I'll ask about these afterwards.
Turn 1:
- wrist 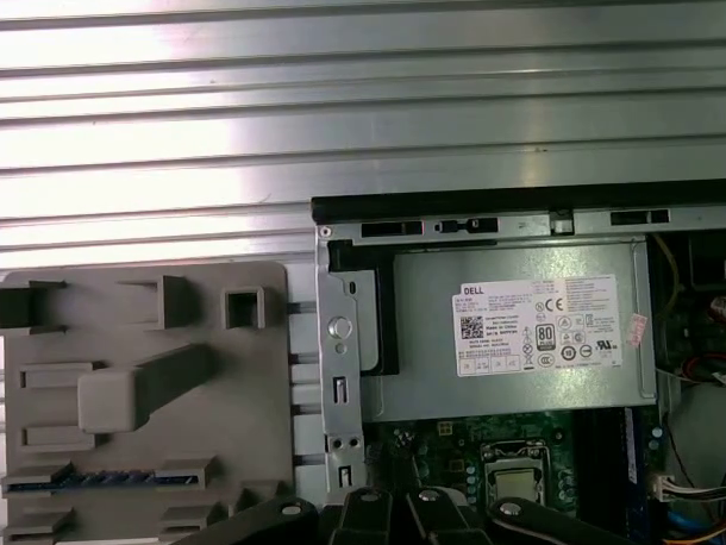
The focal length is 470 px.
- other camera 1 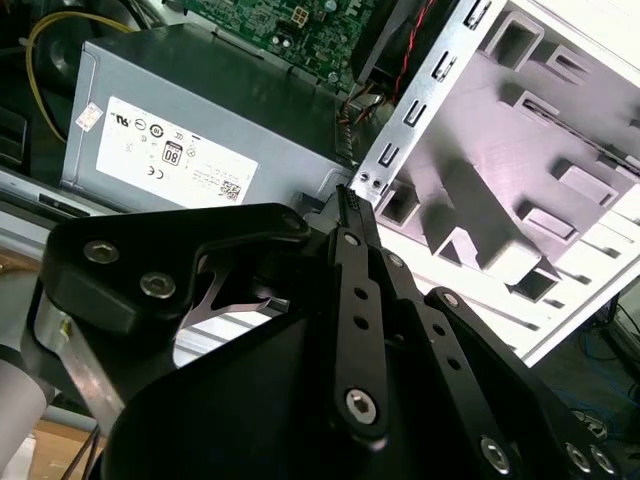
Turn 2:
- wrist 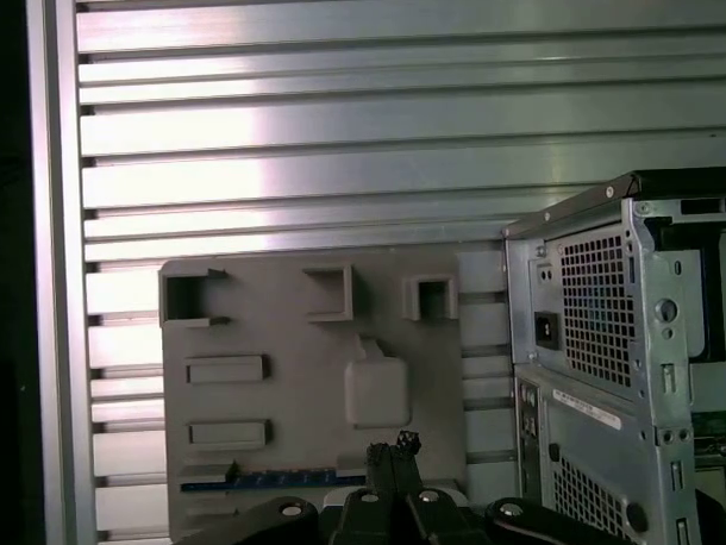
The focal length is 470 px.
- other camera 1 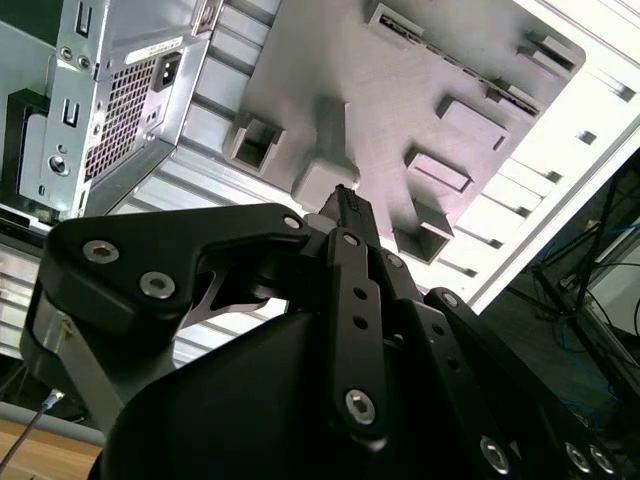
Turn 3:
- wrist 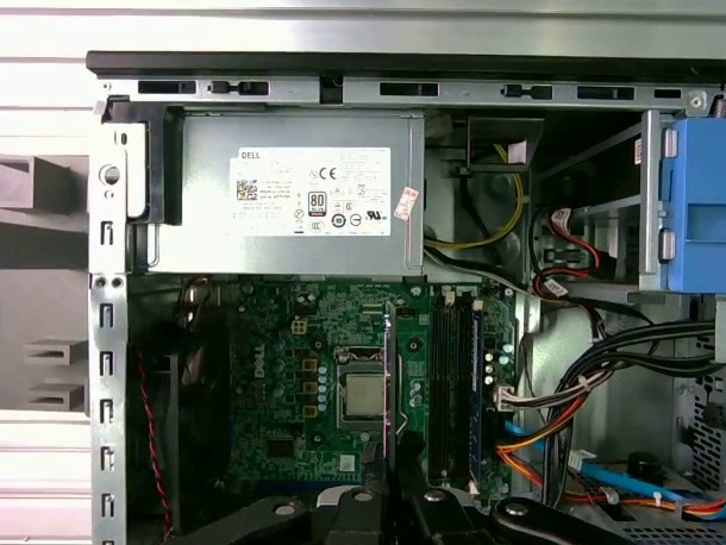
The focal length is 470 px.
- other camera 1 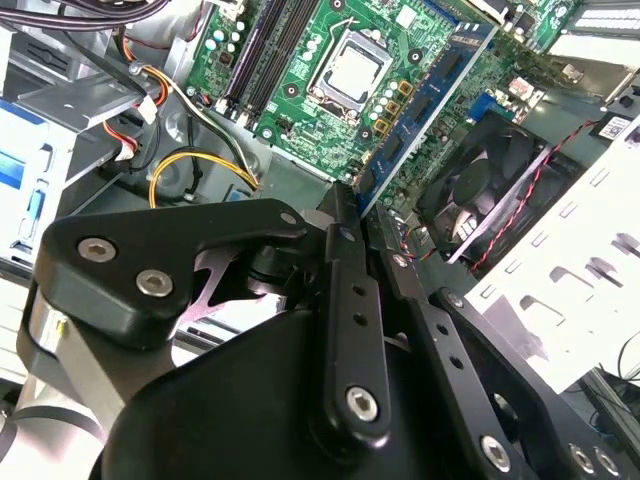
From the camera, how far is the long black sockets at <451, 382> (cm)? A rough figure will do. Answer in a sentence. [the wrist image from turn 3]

Measured from the camera, the long black sockets at <451, 382> are 37 cm away.

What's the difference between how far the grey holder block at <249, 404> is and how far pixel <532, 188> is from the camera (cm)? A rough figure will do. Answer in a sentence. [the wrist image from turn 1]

The front-to-back separation from pixel <532, 188> back to the grey holder block at <249, 404> is 15 cm.

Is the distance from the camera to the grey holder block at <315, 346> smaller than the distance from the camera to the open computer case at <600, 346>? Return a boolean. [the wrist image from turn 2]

false

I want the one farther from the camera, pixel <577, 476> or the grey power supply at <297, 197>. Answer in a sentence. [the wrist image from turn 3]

Between the grey power supply at <297, 197> and pixel <577, 476>, the one that lies farther from the camera is pixel <577, 476>.

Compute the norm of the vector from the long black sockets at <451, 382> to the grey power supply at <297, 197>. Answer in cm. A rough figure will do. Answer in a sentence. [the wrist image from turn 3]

From the long black sockets at <451, 382> to the grey power supply at <297, 197> it is 21 cm.

